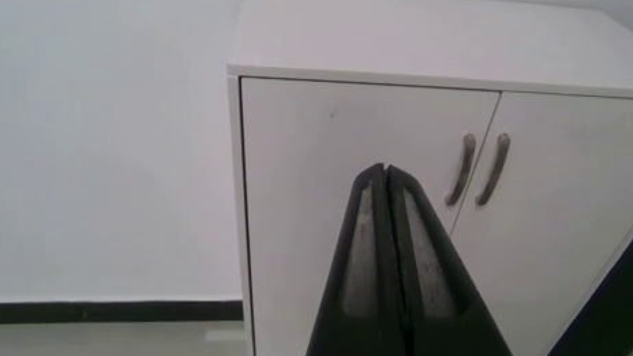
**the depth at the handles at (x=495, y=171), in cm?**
It's roughly 43.8 cm from the lens.

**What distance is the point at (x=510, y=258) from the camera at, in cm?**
That's 53.7 cm.

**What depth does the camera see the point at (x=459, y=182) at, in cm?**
I'd estimate 44.5 cm.

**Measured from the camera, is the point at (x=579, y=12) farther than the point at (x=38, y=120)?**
no

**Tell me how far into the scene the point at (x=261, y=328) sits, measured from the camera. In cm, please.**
About 57.7 cm from the camera.

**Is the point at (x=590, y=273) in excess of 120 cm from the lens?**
no

